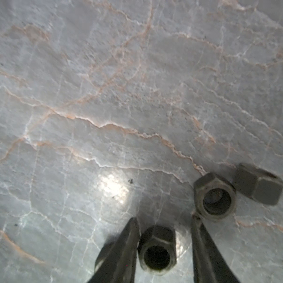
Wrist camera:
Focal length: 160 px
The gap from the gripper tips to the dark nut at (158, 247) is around 0.011 meters.
